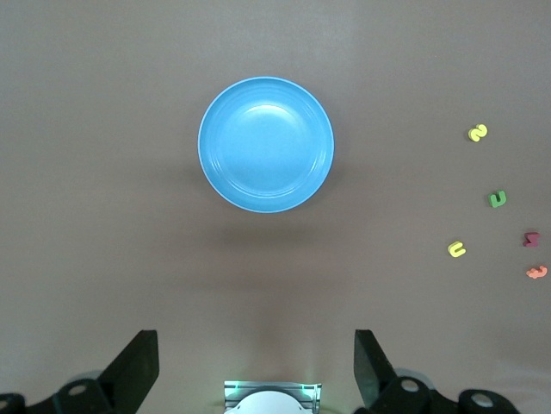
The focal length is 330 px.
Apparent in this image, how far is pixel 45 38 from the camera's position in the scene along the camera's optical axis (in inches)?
17.92

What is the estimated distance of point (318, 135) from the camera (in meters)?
0.49

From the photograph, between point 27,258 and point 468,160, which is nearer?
point 468,160

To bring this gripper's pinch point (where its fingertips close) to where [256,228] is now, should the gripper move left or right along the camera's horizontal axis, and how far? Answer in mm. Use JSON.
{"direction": "left", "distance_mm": 26}

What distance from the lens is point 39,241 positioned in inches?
21.78

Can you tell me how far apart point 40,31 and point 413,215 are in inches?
24.04

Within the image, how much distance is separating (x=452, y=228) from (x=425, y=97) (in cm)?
22.4

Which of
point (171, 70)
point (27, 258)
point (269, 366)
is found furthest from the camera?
point (269, 366)

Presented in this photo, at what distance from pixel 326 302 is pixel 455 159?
32.1 cm

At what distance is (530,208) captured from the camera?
55.0cm

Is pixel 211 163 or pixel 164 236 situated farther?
pixel 164 236

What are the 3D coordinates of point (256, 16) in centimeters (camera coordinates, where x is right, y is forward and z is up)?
(-2.9, 45.2, 26.4)

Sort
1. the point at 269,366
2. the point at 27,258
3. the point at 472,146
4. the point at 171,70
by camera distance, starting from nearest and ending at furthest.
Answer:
1. the point at 171,70
2. the point at 472,146
3. the point at 27,258
4. the point at 269,366

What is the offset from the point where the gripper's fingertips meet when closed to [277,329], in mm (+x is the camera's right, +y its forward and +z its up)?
(9, 455, -159)

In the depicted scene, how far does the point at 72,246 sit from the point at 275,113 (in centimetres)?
40.2

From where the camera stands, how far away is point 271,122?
1.612 ft

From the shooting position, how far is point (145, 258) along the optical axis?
0.57 m

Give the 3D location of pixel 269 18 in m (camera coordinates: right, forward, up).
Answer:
(-0.011, 0.452, 0.262)

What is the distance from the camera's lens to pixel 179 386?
2.174 ft

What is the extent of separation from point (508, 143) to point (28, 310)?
860mm

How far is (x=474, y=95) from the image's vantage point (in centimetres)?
48.9

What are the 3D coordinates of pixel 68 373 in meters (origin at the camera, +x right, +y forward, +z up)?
(-0.411, 0.647, -0.319)

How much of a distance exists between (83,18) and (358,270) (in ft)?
1.84

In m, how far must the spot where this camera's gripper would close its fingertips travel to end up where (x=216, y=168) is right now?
0.37

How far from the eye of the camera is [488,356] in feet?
2.13

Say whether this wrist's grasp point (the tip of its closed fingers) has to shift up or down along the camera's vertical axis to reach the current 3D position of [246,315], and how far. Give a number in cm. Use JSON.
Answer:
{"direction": "down", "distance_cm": 12.8}

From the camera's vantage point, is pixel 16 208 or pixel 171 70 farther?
pixel 16 208
